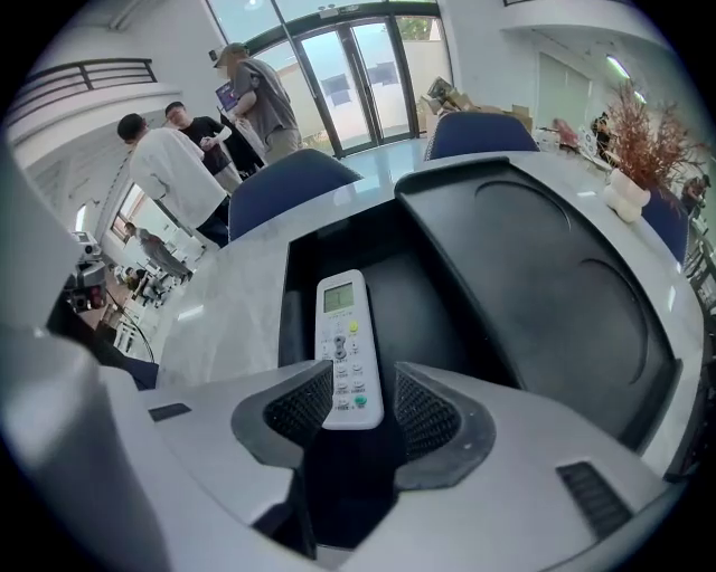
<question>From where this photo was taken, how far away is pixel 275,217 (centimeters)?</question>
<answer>36.2 centimeters</answer>
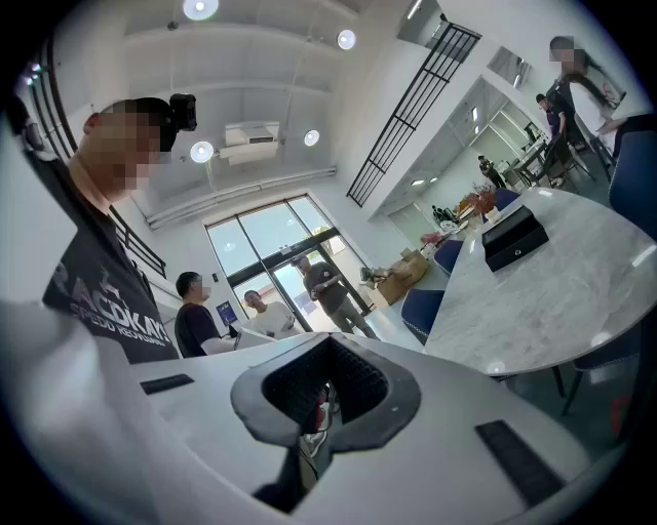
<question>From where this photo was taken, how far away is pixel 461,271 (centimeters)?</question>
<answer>62.5 centimeters</answer>
